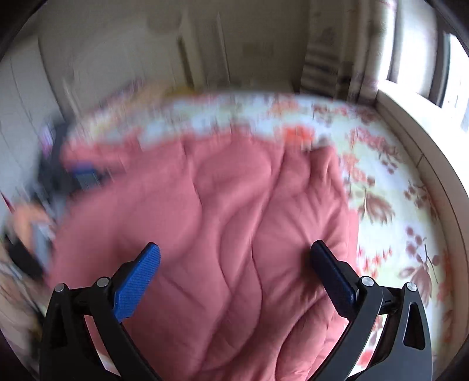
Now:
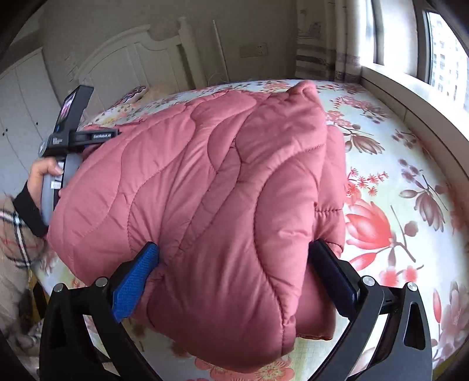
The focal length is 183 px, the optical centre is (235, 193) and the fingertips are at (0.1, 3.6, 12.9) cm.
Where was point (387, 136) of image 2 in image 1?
[399, 193]
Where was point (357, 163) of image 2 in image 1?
[366, 240]
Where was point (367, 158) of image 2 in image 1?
[377, 232]
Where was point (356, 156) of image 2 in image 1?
[366, 230]
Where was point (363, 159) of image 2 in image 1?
[373, 233]
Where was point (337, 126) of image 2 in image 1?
[352, 181]
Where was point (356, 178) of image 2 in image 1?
[362, 259]
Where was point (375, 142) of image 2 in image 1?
[388, 205]
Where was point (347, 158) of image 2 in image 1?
[359, 235]
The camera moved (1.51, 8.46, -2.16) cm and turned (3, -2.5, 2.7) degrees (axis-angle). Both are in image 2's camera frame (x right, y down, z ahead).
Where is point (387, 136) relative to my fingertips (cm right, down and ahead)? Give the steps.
In image 1: (399, 193)
Lens distortion: too large to triangulate
Depth: about 19.3 cm
Right of the camera: about 22.8 cm
Down from the camera: about -8.7 cm
From the fingertips = (right, down, depth) - fingertips = (22.8, -8.7, 19.3) - (0.1, 3.6, 12.9) = (22.7, -12.3, 6.4) cm
Is that point where the fingertips would close? no
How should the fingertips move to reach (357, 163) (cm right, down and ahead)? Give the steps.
In image 1: (366, 240)
Lens distortion: too large to triangulate
Depth: about 17.0 cm
Right of the camera: about 13.6 cm
Down from the camera: about -3.4 cm
From the fingertips = (right, down, depth) - fingertips = (13.6, -3.4, 17.0) - (0.1, 3.6, 12.9) = (13.5, -7.0, 4.1) cm
Is that point where the fingertips would close? no
